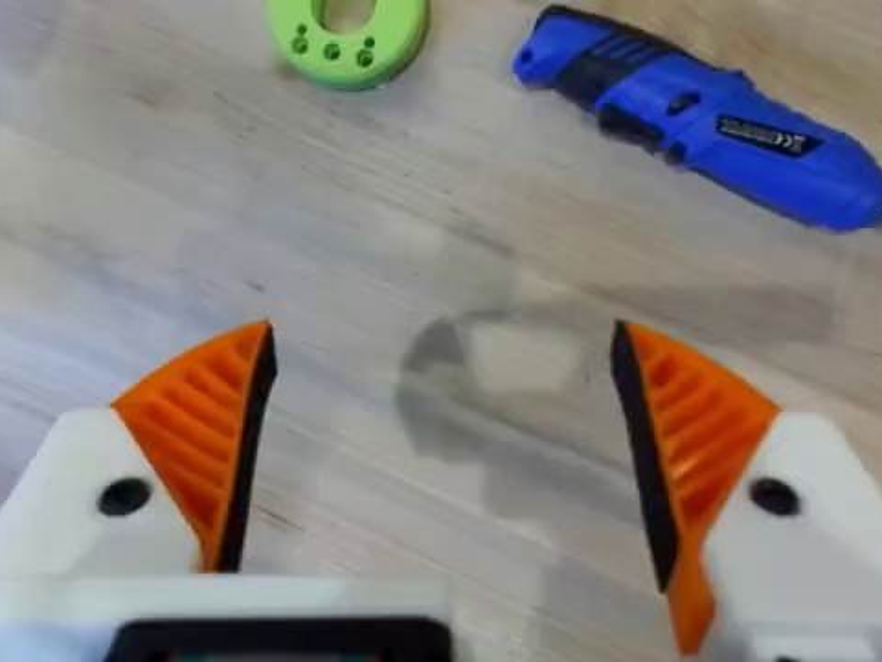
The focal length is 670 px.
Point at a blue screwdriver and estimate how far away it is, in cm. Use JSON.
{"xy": [684, 107], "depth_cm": 34.0}
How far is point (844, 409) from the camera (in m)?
0.37
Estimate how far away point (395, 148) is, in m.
0.40
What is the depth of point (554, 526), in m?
0.39
